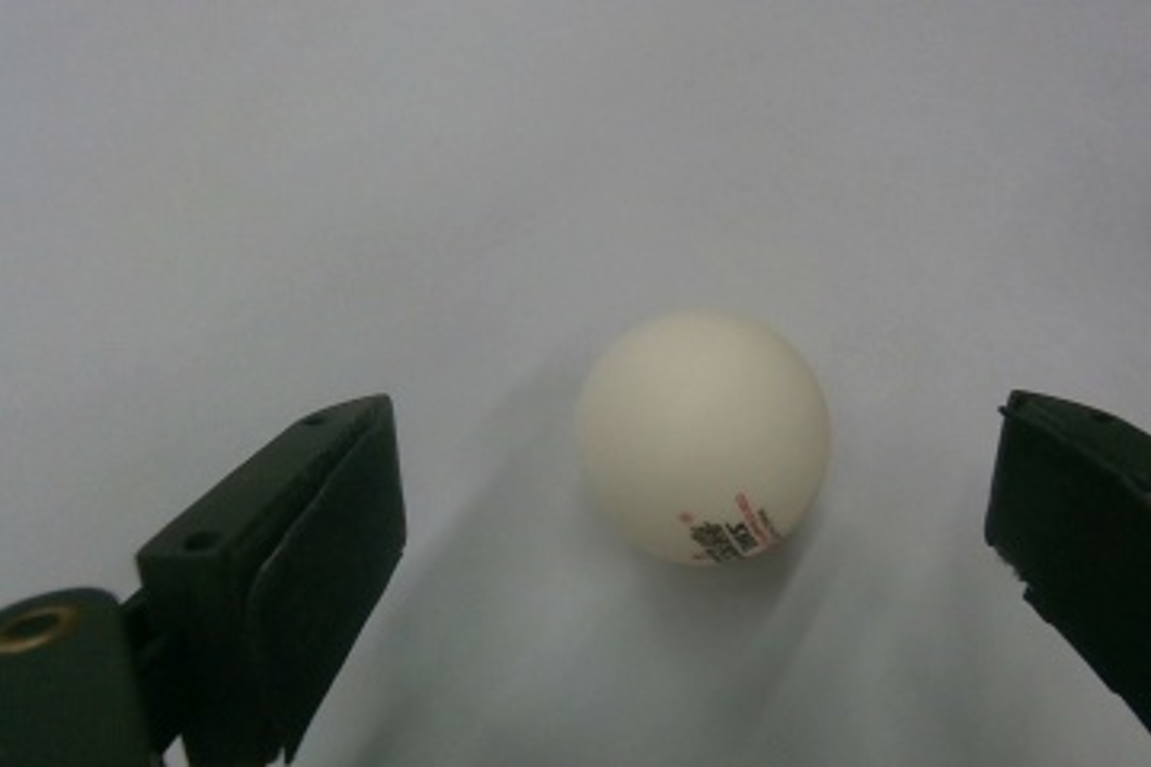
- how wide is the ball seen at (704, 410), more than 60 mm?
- no
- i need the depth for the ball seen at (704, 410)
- 3.7 in
